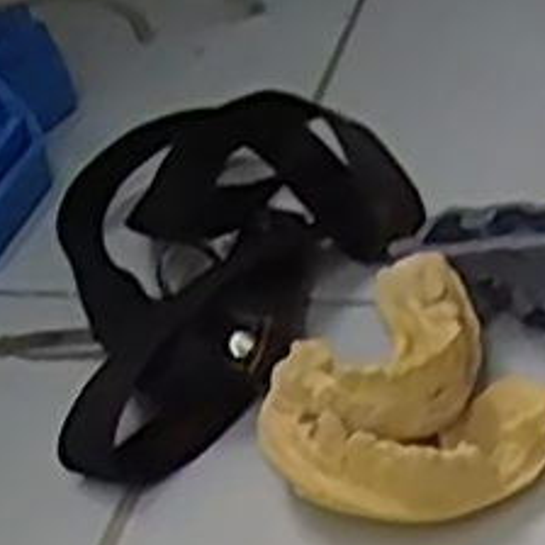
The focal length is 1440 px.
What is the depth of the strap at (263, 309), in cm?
41.6
